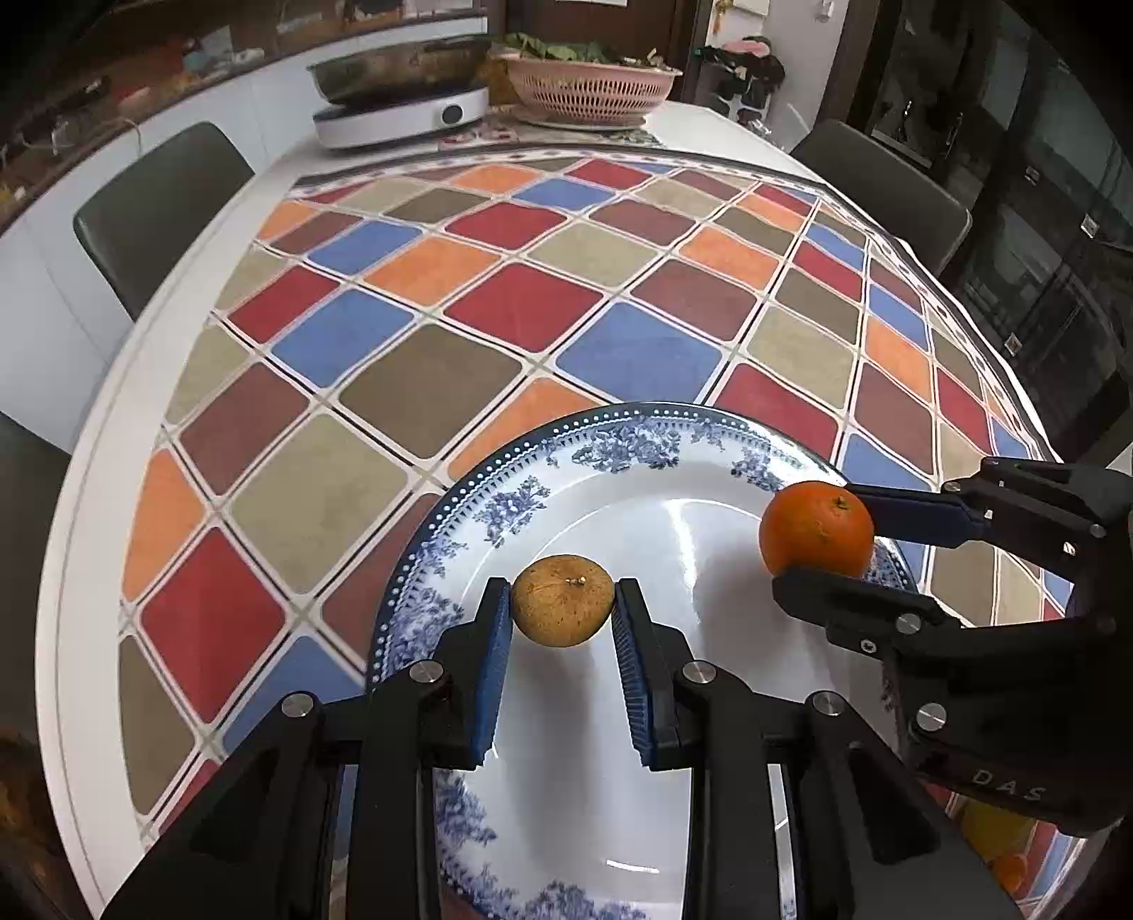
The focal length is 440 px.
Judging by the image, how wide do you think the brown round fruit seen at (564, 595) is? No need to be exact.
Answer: 1 in
